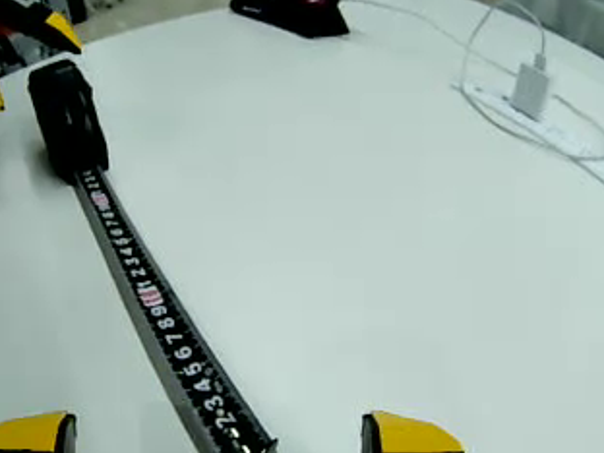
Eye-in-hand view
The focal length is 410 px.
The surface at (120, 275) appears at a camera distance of 8.5 in.
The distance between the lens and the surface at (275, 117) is 14.2 in.
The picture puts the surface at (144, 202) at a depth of 10.6 in.
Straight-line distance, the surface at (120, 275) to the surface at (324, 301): 4.6 in.
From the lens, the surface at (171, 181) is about 11.3 in away.
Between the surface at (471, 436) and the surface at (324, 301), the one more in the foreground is the surface at (471, 436).
